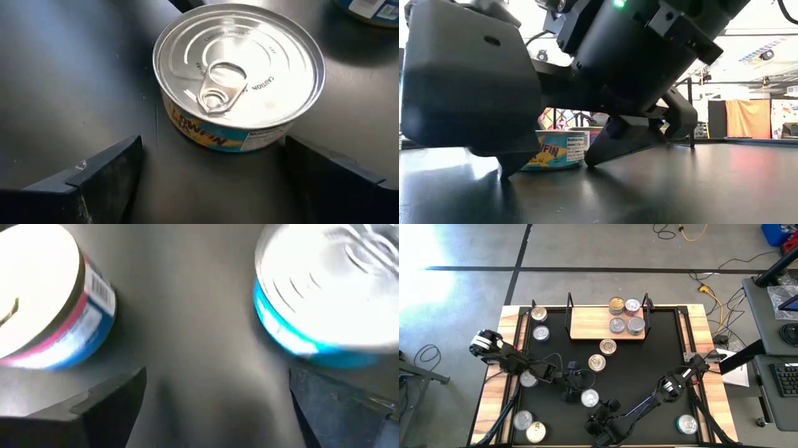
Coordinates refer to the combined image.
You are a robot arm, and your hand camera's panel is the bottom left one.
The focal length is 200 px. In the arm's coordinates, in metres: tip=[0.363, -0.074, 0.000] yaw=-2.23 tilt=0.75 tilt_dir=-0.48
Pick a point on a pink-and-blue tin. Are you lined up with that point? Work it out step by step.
Pink-and-blue tin: at (43, 298)
Going straight down, the gripper lands at: (220, 374)
Gap right in the picture ~ -0.078 m
Gap up in the picture ~ 0.029 m
Picture right, in the arm's axes = (cos(yaw), sin(yaw)) = (cos(-2.23), sin(-2.23)) = (-0.612, -0.790)
Picture up, in the arm's axes = (-sin(yaw), cos(yaw)) = (0.790, -0.612)
Move = gap right * picture right + gap up * picture up = -0.078 * (-0.612, -0.790) + 0.029 * (0.790, -0.612) = (0.071, 0.044) m
New position = tip + move = (0.363, -0.074) + (0.071, 0.044) = (0.434, -0.030) m
Length of the move = sqrt(0.071**2 + 0.044**2) = 0.084 m
Lined up (within 0.02 m)? 0.084 >= 0.02, so no
